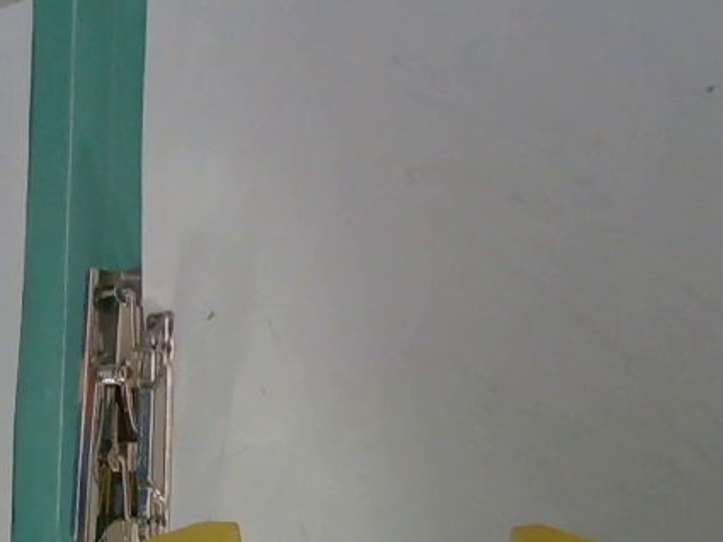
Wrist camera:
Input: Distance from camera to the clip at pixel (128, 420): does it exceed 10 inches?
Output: No.
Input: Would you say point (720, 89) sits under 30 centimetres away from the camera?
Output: Yes.
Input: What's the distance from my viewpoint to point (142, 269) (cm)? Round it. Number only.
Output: 20
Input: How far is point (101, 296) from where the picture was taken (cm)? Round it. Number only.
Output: 21
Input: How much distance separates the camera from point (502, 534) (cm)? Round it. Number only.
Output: 14
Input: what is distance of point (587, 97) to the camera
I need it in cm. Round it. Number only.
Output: 15
